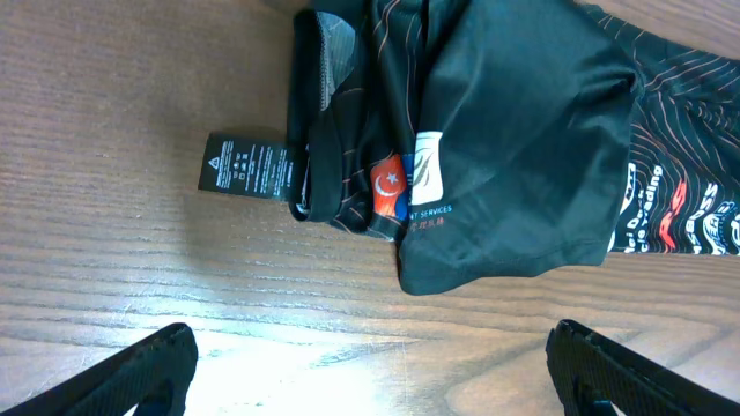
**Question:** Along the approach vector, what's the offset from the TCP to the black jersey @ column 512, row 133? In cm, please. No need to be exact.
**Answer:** 15

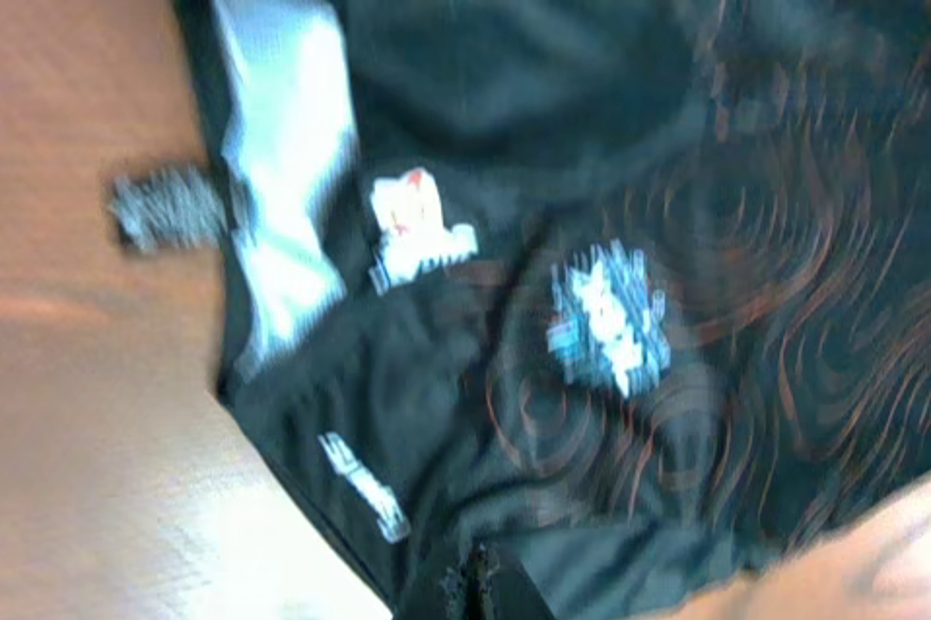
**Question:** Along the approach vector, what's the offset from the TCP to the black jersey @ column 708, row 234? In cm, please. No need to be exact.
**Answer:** 26

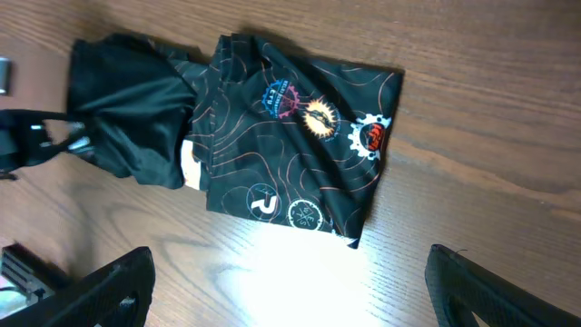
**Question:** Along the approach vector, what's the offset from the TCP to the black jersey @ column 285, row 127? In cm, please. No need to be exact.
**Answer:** 23

